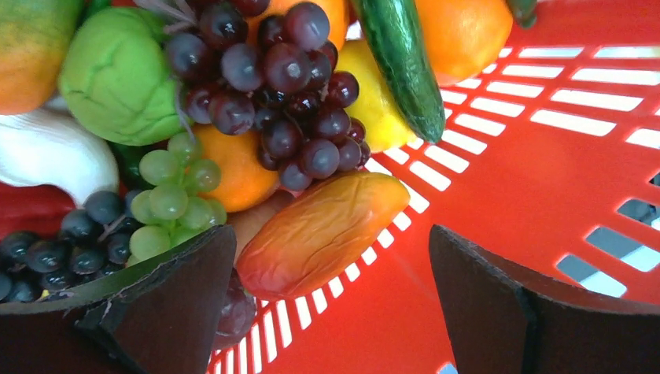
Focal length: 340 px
Say the depth of the spot at pixel (35, 90). [m] Digits only.
0.167
Give me the direct distance from the spot at pixel (422, 130) to the spot at pixel (476, 29). [m] Digits only.
0.067
Q: distance between the spot at pixel (286, 292) and the spot at pixel (35, 90)? [m] Digits only.
0.165
Range to the spot at pixel (476, 29)? [m] Digits only.
0.203
